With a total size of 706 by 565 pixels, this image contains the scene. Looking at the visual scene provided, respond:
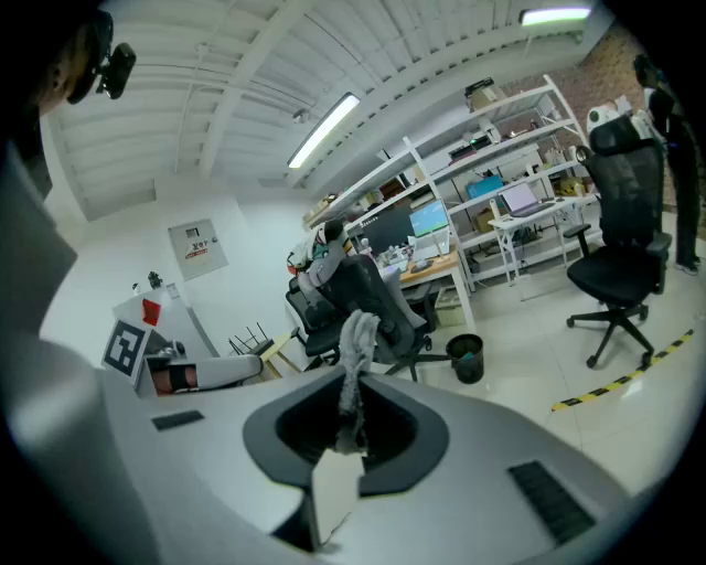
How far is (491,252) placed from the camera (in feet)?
7.223

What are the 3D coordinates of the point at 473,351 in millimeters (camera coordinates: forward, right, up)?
(931, 814, -486)

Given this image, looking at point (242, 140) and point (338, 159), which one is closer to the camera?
point (242, 140)

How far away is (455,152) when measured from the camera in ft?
5.359

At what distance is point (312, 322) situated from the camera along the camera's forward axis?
6.268ft

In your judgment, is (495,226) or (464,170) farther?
(464,170)

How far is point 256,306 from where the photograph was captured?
1.694 meters

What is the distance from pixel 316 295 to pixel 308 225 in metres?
1.504

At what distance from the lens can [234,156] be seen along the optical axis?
170.2cm

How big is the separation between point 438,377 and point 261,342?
1.472 meters

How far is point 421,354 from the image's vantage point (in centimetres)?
123.7

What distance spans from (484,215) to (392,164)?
1.339 metres

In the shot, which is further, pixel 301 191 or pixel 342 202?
pixel 301 191

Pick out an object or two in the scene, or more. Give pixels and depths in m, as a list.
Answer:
- grey cloth [359, 337]: 0.114 m

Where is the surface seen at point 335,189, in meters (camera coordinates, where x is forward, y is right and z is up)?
(3.478, -0.387, 2.037)

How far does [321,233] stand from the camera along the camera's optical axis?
0.760 meters

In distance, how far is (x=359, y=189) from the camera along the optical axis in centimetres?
232.6

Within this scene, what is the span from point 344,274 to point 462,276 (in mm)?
1556
